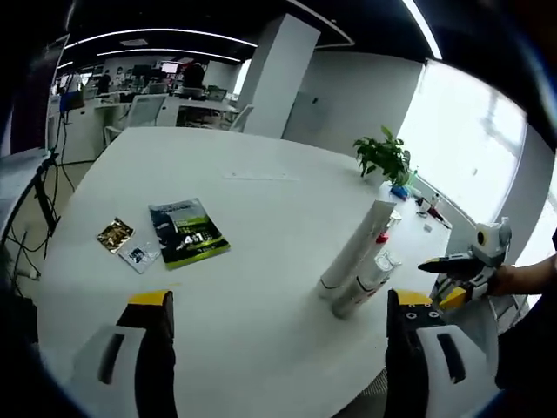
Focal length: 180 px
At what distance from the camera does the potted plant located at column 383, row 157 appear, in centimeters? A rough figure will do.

Roughly 89 cm from the viewpoint.

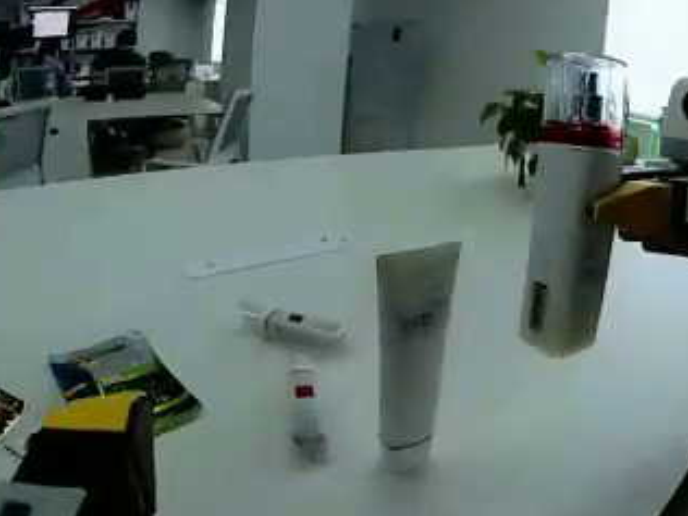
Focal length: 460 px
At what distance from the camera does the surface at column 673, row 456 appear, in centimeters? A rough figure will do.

Roughly 31 cm from the viewpoint.

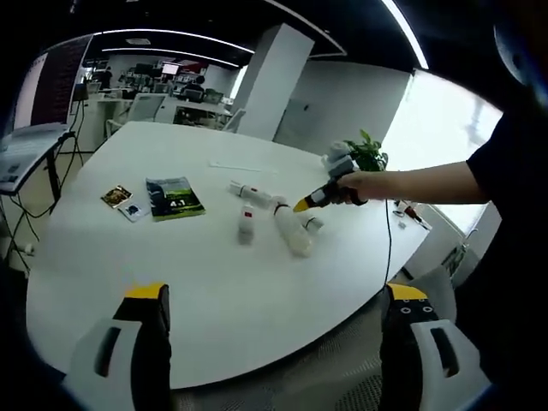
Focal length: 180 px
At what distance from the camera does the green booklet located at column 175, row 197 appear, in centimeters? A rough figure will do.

Roughly 37 cm from the viewpoint.

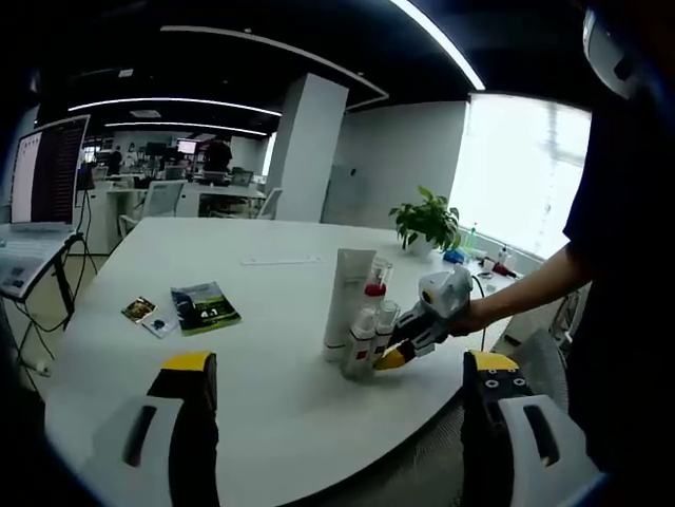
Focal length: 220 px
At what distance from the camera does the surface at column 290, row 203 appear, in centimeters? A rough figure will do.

Roughly 302 cm from the viewpoint.

